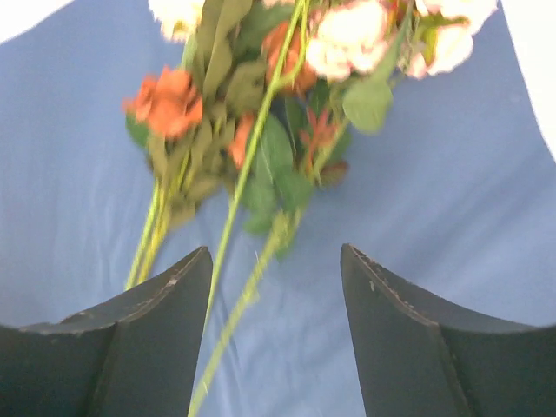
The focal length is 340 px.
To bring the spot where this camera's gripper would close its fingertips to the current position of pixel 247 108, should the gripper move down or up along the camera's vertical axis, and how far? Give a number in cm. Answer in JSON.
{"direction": "up", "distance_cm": 8.8}

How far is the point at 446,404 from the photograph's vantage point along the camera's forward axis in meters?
0.063

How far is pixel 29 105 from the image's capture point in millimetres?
326

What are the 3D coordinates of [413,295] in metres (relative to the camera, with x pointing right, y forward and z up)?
(0.036, 0.090, -0.022)

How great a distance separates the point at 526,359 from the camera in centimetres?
4.3

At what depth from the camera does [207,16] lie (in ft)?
0.663

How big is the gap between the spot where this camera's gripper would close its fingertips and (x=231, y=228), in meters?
0.135

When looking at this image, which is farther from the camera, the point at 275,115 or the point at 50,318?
the point at 50,318

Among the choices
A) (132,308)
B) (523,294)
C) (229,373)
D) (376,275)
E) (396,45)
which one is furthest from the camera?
(229,373)

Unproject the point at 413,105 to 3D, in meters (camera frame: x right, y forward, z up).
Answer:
(0.101, 0.252, 0.080)

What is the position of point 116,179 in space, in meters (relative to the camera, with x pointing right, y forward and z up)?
(-0.146, 0.304, 0.030)

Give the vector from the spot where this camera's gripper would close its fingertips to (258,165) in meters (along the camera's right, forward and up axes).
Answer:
(-0.013, 0.087, 0.051)

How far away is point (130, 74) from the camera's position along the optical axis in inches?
11.76

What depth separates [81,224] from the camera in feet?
1.029

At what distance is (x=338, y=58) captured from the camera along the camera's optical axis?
20.4 centimetres

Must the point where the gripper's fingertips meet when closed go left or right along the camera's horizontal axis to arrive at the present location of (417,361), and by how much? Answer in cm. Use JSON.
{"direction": "right", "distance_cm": 3.0}

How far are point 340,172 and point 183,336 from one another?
181mm

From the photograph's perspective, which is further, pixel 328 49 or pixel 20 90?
pixel 20 90

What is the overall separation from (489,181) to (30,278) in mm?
412

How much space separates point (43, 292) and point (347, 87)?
0.332 m

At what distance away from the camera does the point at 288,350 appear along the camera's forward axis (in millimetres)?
274

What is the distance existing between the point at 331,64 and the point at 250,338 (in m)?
0.215

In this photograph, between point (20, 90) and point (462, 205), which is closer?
point (462, 205)

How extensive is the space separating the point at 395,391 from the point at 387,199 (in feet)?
0.622

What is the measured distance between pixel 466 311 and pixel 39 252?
370 mm

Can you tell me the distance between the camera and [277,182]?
23.9 centimetres

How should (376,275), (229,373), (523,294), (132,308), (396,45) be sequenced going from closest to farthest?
(132,308) → (376,275) → (396,45) → (523,294) → (229,373)
